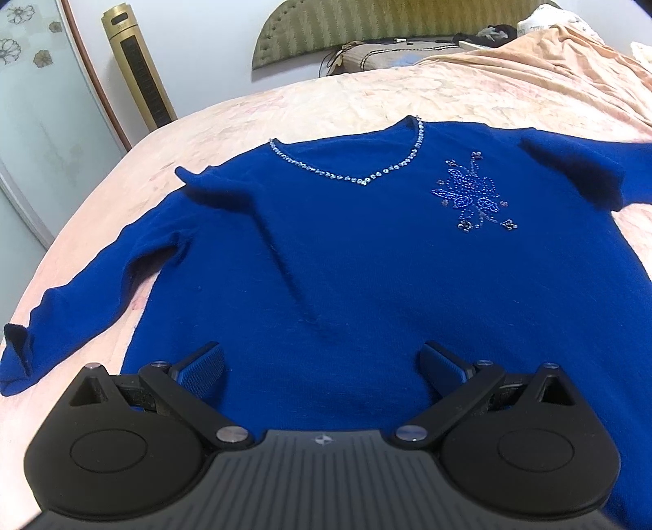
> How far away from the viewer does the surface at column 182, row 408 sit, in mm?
69 millimeters
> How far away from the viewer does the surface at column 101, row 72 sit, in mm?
927 millimeters
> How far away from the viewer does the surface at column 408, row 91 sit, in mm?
438 millimeters
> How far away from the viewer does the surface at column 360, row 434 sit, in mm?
60 millimeters
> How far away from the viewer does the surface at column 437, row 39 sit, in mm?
1079 millimeters
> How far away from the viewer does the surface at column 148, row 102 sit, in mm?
936 millimeters
